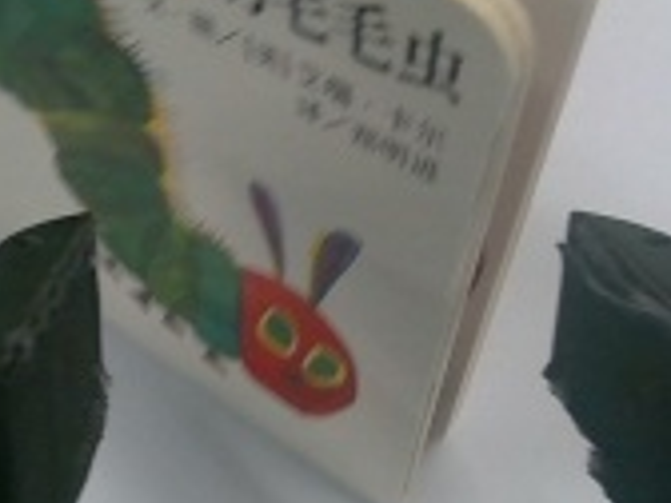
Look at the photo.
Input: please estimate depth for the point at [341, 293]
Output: 14.3 centimetres
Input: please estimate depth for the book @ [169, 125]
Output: 13.9 centimetres
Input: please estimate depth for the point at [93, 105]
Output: 14.8 centimetres
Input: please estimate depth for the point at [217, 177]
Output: 14.1 centimetres
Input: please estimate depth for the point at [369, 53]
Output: 10.4 centimetres
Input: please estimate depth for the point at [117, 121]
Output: 14.7 centimetres
